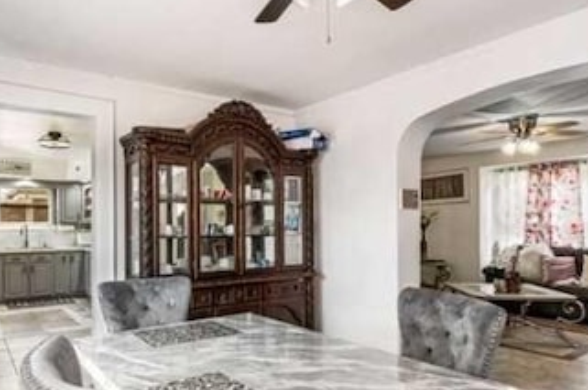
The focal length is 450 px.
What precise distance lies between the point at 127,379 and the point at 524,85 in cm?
275

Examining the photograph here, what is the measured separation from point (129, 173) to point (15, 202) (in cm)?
509

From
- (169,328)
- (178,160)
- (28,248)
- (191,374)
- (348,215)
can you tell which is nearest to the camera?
(191,374)

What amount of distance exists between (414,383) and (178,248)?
2252 mm

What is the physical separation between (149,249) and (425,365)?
202cm

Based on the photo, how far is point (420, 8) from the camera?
2448 millimetres

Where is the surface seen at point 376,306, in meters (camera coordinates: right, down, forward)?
(0.60, 0.87, 3.50)

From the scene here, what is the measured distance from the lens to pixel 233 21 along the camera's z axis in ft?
7.98

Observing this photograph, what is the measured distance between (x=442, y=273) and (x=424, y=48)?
197 inches

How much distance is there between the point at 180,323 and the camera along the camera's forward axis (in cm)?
221

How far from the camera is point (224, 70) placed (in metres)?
3.19

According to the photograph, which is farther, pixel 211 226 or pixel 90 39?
pixel 211 226

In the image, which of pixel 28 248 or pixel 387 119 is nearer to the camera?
pixel 387 119

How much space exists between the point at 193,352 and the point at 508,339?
424cm

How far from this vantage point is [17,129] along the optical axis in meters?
5.00

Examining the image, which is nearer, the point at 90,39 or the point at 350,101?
the point at 90,39

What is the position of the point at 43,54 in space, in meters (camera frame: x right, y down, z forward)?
(-1.60, -0.89, 2.72)

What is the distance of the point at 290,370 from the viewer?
1442 millimetres

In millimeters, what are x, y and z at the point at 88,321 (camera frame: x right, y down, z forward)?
(-2453, 1509, 4948)

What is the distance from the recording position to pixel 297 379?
1.36 meters

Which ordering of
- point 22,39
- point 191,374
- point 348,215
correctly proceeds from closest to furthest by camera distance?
point 191,374 < point 22,39 < point 348,215

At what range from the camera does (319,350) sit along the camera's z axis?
168cm

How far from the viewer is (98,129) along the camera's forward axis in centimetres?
312
